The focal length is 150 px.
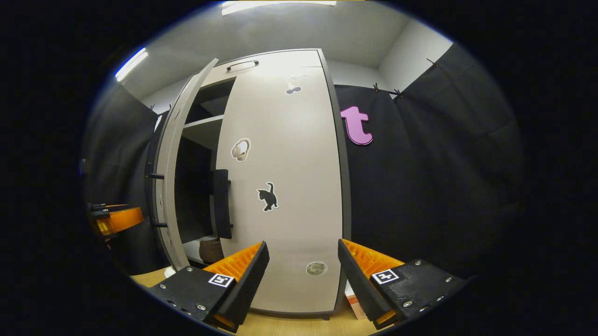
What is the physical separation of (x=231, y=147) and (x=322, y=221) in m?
0.239

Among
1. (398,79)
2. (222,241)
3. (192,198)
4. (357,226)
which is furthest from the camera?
(398,79)

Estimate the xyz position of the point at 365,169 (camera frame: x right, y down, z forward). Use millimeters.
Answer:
(320, -14, 687)

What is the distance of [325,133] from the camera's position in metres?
0.276

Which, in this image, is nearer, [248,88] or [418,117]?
[248,88]

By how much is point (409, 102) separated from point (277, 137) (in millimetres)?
938

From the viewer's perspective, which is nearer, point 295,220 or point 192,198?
point 295,220

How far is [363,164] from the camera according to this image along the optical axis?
27.26 inches

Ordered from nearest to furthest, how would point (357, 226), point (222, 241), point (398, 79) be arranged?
point (222, 241), point (357, 226), point (398, 79)

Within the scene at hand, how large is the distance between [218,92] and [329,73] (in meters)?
0.383

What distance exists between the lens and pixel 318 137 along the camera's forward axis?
27.6 cm

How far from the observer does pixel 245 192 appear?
263 millimetres

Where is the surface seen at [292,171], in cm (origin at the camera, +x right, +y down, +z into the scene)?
(-1.4, -0.1, 26.7)

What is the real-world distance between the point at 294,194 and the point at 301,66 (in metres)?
0.386

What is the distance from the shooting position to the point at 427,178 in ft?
1.870

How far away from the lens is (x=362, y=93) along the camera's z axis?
0.787 meters

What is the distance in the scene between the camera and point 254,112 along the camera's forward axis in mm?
291

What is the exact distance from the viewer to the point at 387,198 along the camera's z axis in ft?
2.113

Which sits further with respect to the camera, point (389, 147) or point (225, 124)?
point (389, 147)

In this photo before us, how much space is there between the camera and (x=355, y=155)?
70.5 cm

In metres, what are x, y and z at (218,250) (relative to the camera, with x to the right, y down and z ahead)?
(-0.178, 0.195, 0.246)

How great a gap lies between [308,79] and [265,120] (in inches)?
6.70

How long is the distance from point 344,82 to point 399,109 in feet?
2.740
